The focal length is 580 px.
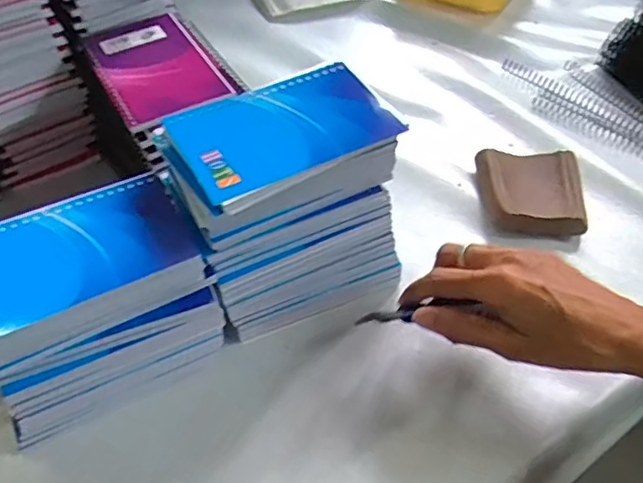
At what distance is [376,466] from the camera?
35.7cm

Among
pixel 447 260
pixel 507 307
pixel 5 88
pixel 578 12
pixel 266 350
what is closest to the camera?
pixel 507 307

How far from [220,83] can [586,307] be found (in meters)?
0.292

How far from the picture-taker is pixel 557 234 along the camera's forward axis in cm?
47.4

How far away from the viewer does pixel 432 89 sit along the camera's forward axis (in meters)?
0.606

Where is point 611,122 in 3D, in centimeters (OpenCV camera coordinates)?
(29.4, -12.0, 58.4)

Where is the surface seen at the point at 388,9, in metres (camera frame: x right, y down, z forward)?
(0.084, -0.288, 0.718)

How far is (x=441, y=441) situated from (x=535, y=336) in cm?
9.5

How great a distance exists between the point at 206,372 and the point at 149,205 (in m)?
0.127

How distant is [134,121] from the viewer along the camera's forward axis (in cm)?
40.4

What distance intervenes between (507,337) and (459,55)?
430 millimetres

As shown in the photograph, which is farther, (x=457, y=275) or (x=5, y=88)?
(x=5, y=88)

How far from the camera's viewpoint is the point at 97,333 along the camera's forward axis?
0.334 metres

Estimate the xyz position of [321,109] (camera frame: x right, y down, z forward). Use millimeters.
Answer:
(0, -83, 361)

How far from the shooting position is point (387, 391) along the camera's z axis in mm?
392

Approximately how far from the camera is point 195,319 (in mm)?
360

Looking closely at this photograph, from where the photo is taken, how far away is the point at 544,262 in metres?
0.343

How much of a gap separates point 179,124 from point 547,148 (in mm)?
356

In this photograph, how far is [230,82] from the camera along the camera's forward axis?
441 mm

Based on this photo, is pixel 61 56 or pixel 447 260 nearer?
pixel 447 260

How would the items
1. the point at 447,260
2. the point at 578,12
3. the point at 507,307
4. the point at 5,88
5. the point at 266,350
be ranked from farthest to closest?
the point at 578,12 → the point at 5,88 → the point at 266,350 → the point at 447,260 → the point at 507,307

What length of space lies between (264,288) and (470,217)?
0.670ft

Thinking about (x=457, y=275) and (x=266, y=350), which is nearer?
(x=457, y=275)
